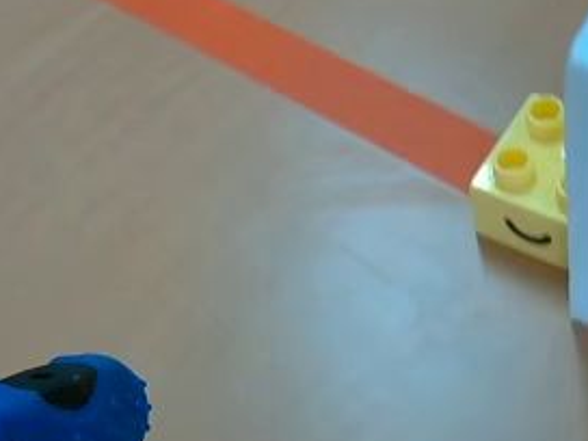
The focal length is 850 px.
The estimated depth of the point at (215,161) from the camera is 25 cm.
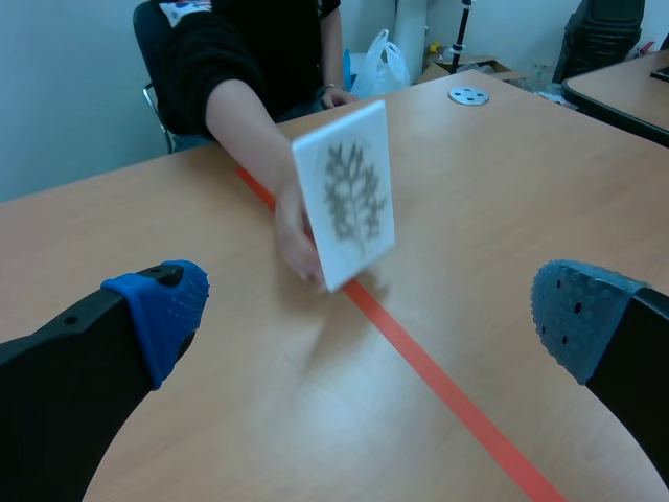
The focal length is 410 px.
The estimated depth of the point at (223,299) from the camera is 42 cm.
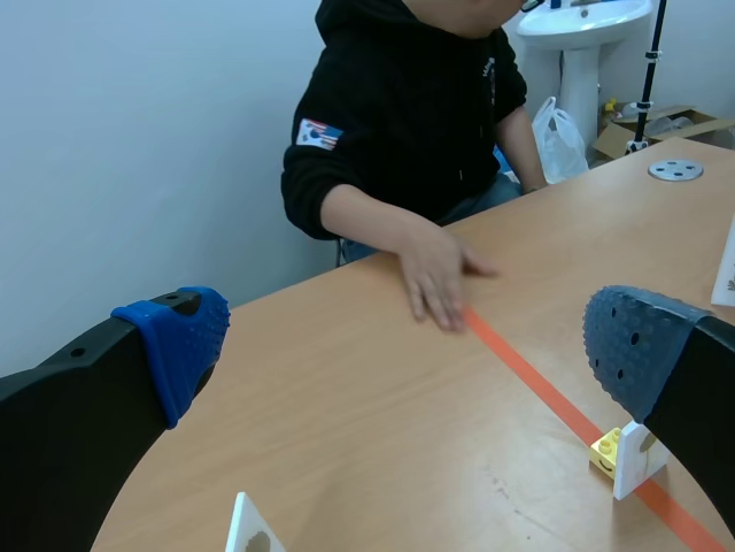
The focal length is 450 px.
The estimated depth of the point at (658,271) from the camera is 56 cm.
